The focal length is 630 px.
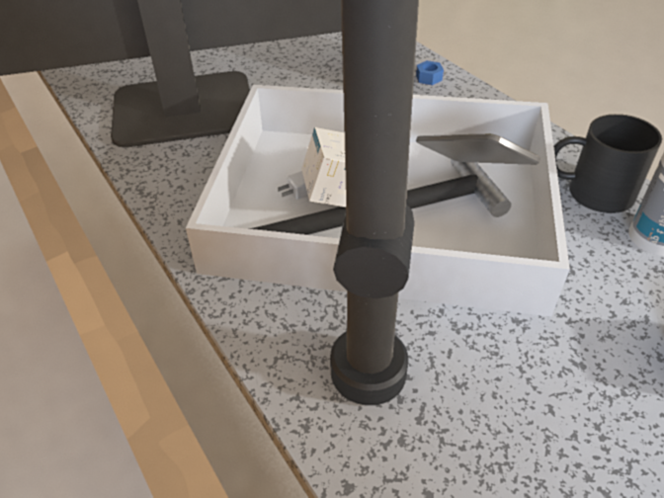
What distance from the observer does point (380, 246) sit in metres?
0.463

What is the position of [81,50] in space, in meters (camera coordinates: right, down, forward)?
(-0.359, -0.284, 0.877)

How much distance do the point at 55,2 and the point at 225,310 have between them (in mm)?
492

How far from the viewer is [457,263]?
0.651 m

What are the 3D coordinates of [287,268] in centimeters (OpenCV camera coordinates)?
(-5.0, 2.2, 70.1)

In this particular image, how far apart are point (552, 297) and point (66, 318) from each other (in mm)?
1286

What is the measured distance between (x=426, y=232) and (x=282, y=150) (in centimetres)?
25.4

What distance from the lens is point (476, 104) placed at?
0.847m

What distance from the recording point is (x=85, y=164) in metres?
2.019

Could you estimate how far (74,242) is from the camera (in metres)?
0.274

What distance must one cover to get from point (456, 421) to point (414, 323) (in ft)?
0.392

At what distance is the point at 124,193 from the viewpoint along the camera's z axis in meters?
0.840

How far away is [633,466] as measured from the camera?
22.36 inches

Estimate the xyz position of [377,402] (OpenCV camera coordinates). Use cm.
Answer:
(4.4, 14.7, 60.3)

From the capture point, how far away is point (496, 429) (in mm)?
593

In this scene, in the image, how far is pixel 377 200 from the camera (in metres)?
0.441

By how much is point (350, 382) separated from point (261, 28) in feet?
1.857
